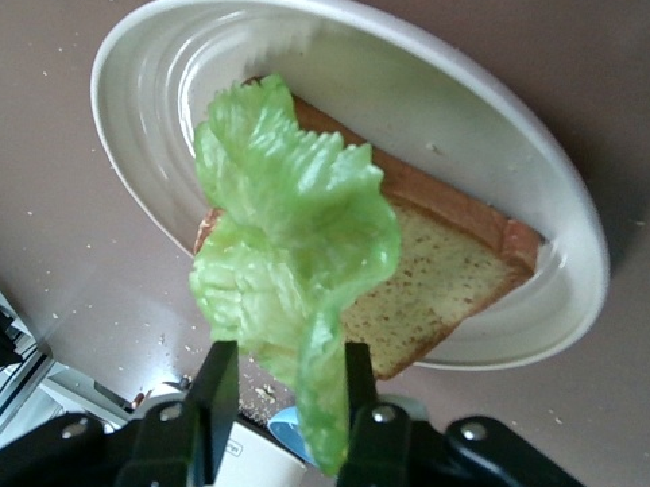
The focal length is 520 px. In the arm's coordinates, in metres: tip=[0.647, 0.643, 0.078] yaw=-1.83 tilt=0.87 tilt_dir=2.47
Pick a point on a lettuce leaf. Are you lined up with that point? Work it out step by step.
Lettuce leaf: at (304, 239)
Spot straight below the gripper: (292, 374)
Error right in the image ≈ -0.005 m (measured in the arm's xy plane; from this camera angle, the point appears right of the landing spot)
Error up in the image ≈ 0.044 m
Image right, in the arm's axes = (cos(yaw), sin(yaw)) = (cos(-1.83), sin(-1.83)) = (-0.256, -0.967)
Image up, in the arm's axes = (-sin(yaw), cos(yaw)) = (0.967, -0.256)
Move = error right · image right + error up · image up = -0.005 · (-0.256, -0.967) + 0.044 · (0.967, -0.256) = (0.044, -0.006) m
Target = tip + move = (0.647, 0.643) + (0.044, -0.006) = (0.691, 0.637) m
Length of the move = √(0.044² + (-0.006)²) = 0.044 m
Lined up (within 0.02 m)? 0.044 ≥ 0.02, so no
